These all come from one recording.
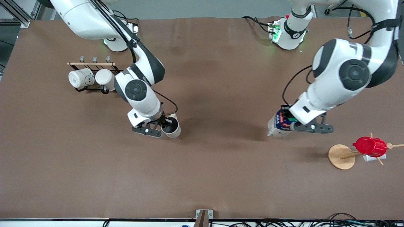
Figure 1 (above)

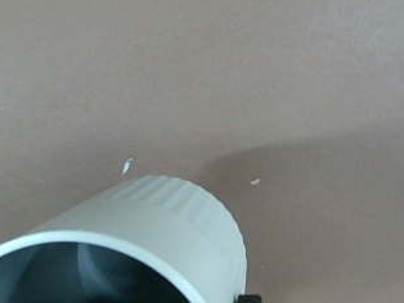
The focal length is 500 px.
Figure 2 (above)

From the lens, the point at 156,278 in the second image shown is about 0.226 m away.
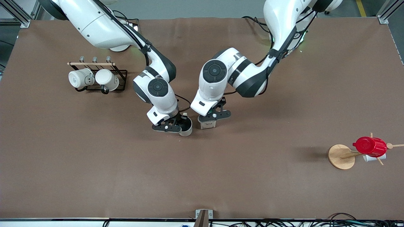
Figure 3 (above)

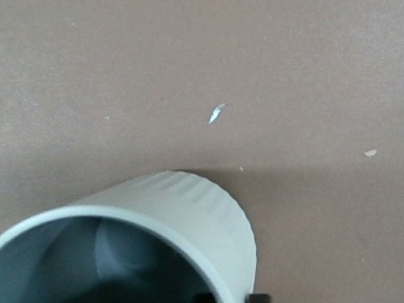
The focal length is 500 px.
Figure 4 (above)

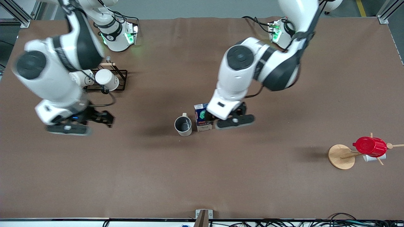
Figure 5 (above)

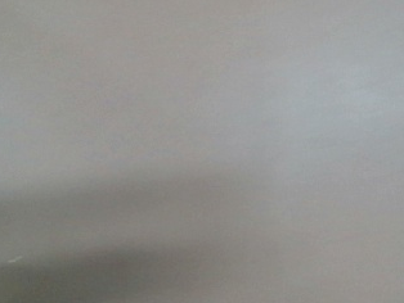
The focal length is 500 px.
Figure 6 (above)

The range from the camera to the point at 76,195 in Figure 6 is 0.493 m.
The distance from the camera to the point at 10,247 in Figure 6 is 0.500 m.
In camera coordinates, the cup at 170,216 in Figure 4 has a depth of 0.150 m.
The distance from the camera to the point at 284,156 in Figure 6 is 0.476 m.
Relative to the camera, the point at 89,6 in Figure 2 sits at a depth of 0.268 m.
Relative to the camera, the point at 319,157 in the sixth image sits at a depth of 0.473 m.
